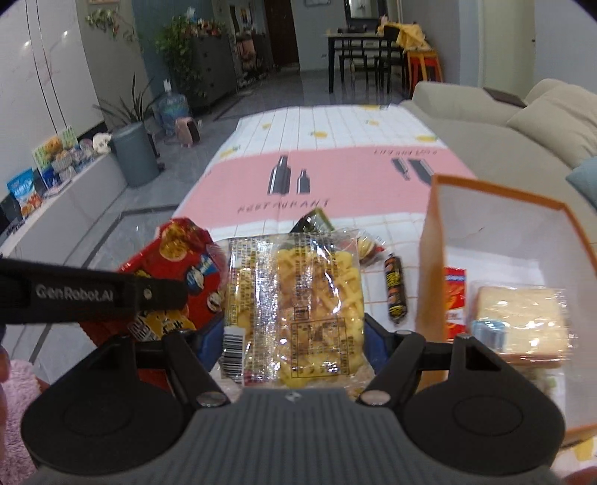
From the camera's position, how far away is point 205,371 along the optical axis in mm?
68

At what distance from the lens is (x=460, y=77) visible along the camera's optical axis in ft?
5.81

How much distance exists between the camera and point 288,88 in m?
3.29

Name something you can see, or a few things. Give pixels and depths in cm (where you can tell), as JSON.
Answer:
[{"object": "black sausage-shaped stick", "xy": [396, 291], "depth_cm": 29.9}, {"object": "open orange box", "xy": [433, 269]}, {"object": "red-and-orange carton", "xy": [455, 299], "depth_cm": 28.5}, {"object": "wrapped pale cake slice", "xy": [522, 321], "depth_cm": 21.0}]

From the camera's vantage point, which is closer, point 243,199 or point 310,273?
point 310,273

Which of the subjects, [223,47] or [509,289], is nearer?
[509,289]

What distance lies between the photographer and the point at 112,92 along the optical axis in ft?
5.22

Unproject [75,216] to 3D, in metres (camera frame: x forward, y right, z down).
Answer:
(1.217, -1.241, -0.200)

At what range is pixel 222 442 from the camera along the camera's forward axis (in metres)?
0.04

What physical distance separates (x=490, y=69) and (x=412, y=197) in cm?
248.0

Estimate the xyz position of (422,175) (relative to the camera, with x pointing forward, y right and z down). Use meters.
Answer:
(0.514, 0.260, -0.157)

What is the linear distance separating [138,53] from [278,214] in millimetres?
2568

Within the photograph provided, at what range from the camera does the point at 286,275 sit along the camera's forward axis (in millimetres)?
135

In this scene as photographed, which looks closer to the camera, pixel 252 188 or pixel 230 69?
pixel 252 188

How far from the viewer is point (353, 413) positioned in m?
0.05

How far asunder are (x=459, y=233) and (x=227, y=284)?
333 mm

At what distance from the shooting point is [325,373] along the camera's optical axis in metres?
0.11

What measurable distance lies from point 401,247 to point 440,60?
2811 mm
